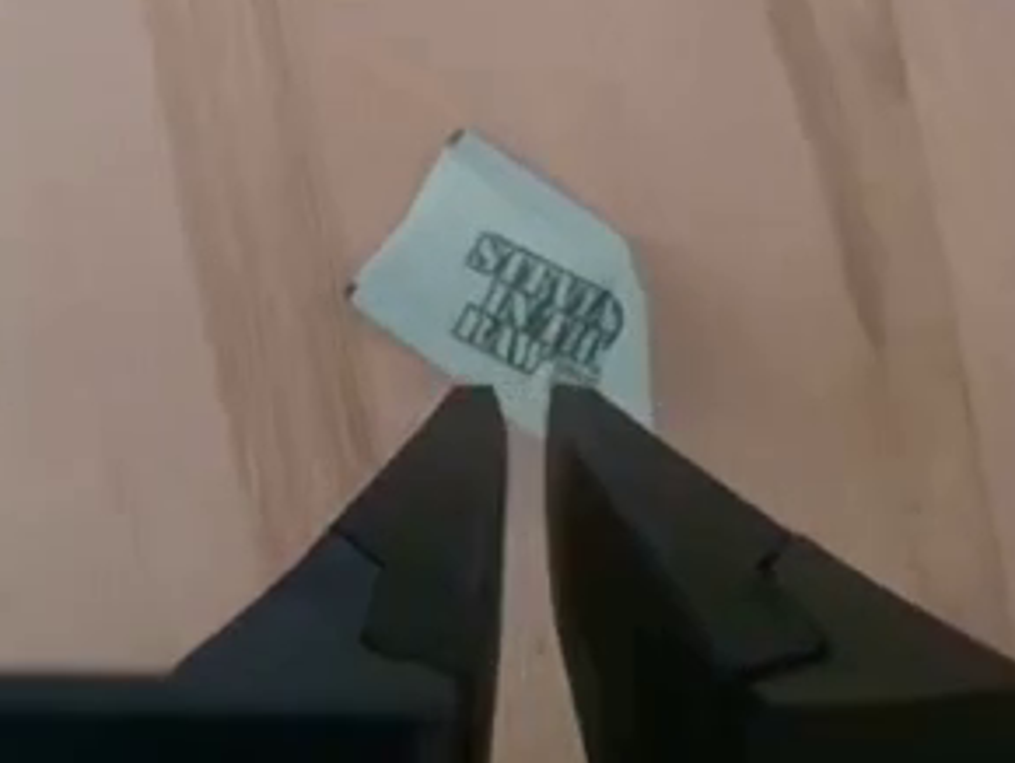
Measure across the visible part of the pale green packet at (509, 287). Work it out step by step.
Actual size ≈ 5.1 cm
Edges: (406, 217), (649, 383)
Apparent size = √((649 - 406)² + (383 - 217)²) = 294 px
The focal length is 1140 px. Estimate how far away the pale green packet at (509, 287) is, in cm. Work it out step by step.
Depth = focal length · actual size / apparent size = 1140 · 5.1 / 294 = 19.8 cm
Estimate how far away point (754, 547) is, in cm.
7.1
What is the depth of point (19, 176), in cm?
21.4
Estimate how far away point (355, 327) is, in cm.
20.4
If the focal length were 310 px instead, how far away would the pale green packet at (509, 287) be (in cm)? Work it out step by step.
Depth = focal length · actual size / apparent size = 310 · 5.1 / 294 = 5.4 cm
